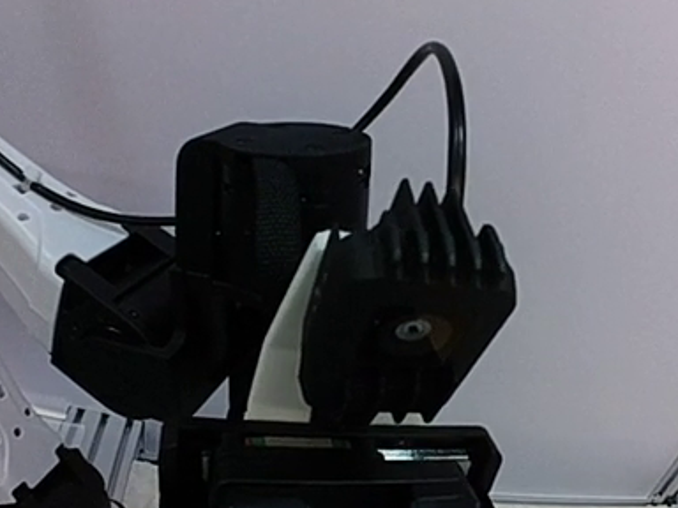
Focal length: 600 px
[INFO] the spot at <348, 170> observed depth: 0.207 meters
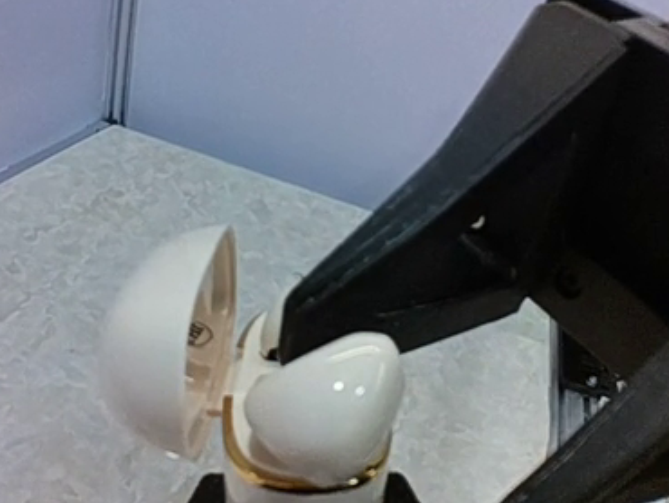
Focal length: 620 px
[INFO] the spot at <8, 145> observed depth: 0.755 meters
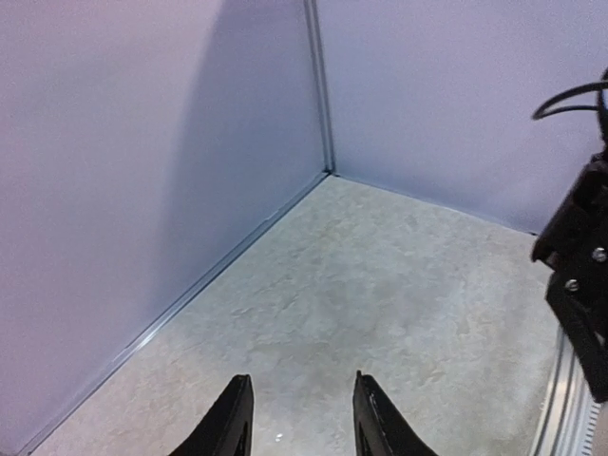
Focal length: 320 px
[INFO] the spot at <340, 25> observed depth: 0.724 meters
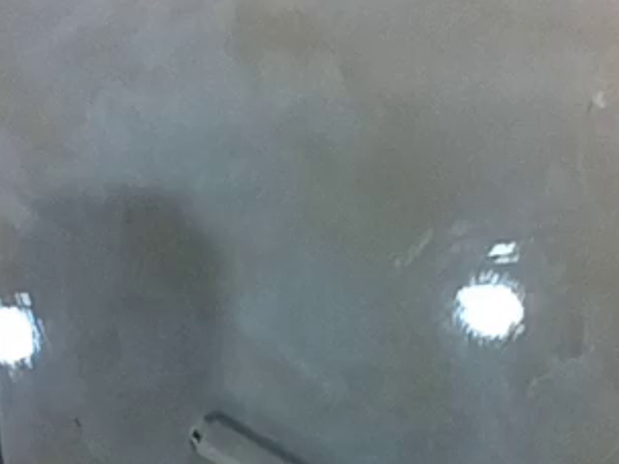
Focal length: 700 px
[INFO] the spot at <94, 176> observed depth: 0.116 meters
